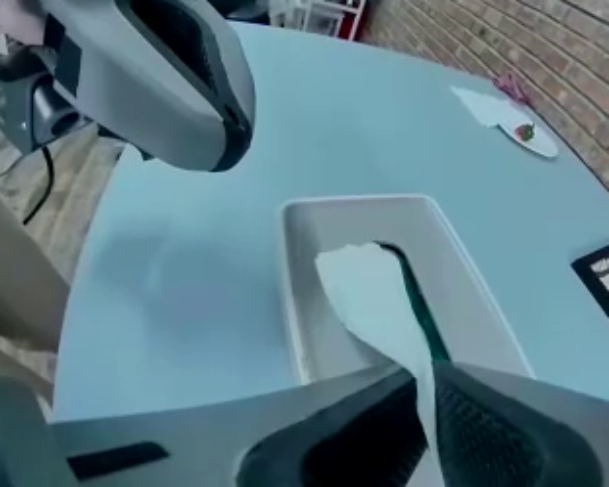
Q1. Who is nearer to the camera, point (216, 362) or point (521, 266)? Answer in JSON.
A1. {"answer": "point (216, 362)"}

Q2. Distance of point (384, 225) from the lens? I need it in metres. Answer in JSON.
A2. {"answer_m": 0.201}

Q3. Point (194, 212) — depth? I need it in metres. Answer in JSON.
A3. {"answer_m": 0.278}

Q4. i need the depth for point (455, 265)
I need it in metres. Answer in JSON.
A4. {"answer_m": 0.183}

Q5. Which is the closer of the two, point (600, 53) or point (277, 265)? Answer in JSON.
A5. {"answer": "point (277, 265)"}

